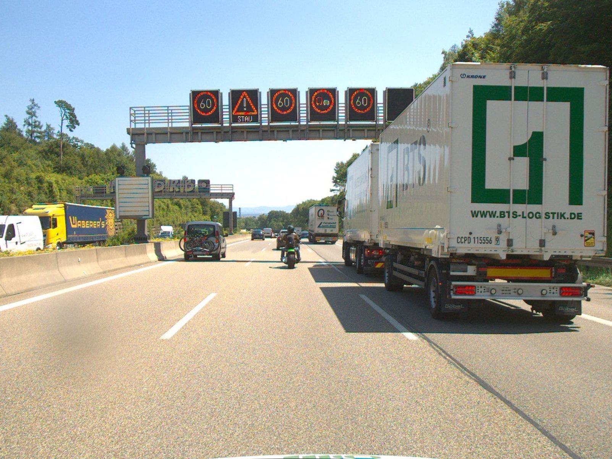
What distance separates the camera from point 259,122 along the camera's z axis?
2991 centimetres

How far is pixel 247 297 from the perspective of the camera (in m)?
14.1

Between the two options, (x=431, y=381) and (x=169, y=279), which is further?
(x=169, y=279)

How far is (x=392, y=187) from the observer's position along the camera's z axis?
1510 cm

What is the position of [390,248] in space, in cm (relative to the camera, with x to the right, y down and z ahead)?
(213, 44, 1559)

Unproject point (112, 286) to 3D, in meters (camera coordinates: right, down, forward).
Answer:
(-5.17, 1.46, 16.49)

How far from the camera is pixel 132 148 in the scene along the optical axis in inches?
1218

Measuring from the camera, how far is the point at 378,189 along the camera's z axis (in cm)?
1805

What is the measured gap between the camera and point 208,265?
26.8 meters

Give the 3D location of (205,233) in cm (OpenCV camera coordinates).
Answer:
(-469, 17, 2878)

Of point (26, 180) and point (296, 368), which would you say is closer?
point (296, 368)

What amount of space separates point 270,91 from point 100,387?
83.5ft

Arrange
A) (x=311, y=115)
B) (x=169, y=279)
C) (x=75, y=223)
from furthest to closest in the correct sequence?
1. (x=75, y=223)
2. (x=311, y=115)
3. (x=169, y=279)

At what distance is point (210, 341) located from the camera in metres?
8.33

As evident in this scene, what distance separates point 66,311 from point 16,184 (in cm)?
6517

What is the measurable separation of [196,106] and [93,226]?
101ft

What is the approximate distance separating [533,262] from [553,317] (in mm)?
1100

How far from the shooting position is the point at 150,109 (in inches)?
1179

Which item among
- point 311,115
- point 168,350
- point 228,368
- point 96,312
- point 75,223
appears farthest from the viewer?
point 75,223

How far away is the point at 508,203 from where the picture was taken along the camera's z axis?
9.17 m

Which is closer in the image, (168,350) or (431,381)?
(431,381)

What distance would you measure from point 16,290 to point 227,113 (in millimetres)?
17983

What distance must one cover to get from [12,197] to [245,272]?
180ft
